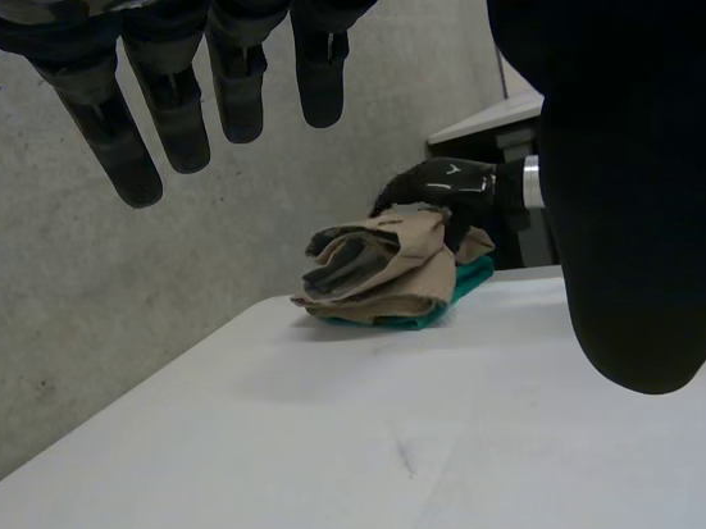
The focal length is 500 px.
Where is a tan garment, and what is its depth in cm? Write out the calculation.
Position in the image: (385, 265)
Edge pixels: (384, 214), (399, 315)
Size in pixels = √((399 − 384)² + (315 − 214)²) = 102 px
Actual size ≈ 12.9 cm
Depth = focal length × actual size ÷ size in pixels = 500 × 12.9 ÷ 102 = 63.2 cm
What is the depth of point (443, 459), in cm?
39.8
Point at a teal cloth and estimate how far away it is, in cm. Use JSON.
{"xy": [473, 274], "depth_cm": 70.9}
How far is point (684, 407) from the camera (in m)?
0.368
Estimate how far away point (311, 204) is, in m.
1.176
